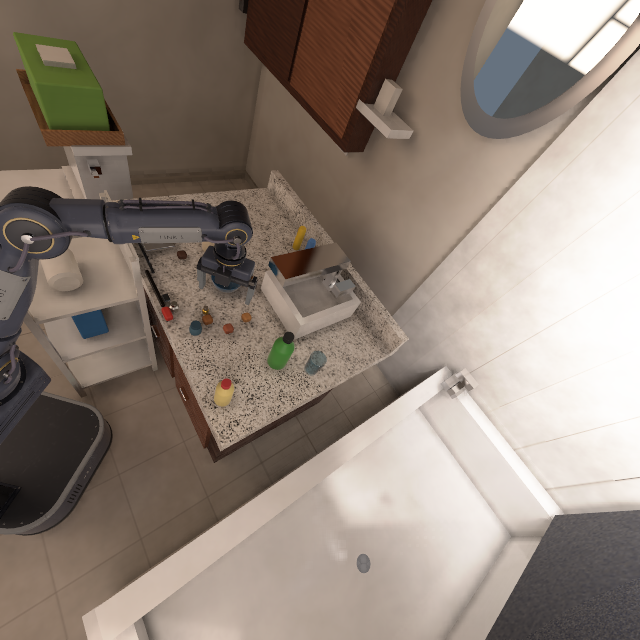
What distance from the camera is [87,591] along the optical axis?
4.006 ft

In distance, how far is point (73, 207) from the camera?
0.494 meters

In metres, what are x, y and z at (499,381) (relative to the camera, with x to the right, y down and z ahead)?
(0.919, 0.315, 1.586)

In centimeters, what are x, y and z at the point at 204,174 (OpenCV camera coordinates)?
(-102.6, -129.3, 275.3)

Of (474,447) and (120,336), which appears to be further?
(474,447)

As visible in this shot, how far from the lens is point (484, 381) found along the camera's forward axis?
165.3 centimetres

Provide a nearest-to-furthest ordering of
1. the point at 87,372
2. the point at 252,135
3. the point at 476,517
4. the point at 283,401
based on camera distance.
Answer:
the point at 283,401 → the point at 87,372 → the point at 476,517 → the point at 252,135

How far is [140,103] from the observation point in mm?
2108

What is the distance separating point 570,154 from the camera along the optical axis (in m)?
1.111

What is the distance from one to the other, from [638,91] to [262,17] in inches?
77.06

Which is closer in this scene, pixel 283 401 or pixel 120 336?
pixel 283 401

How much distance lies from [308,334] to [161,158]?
2212 millimetres

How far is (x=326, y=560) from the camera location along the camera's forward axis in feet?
4.495

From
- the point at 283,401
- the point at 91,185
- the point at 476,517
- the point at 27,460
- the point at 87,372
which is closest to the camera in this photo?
the point at 283,401

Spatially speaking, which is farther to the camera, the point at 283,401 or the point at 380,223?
the point at 380,223

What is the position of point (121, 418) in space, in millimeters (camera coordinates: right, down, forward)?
(-1011, 502, 1579)

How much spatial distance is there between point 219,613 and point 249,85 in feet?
10.403

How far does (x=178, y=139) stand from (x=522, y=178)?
2413 mm

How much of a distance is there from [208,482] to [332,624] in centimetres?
79.8

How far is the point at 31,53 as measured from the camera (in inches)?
46.87

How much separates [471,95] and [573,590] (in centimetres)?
188.7

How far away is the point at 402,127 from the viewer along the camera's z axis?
1510 millimetres

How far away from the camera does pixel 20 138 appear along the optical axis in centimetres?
191.7
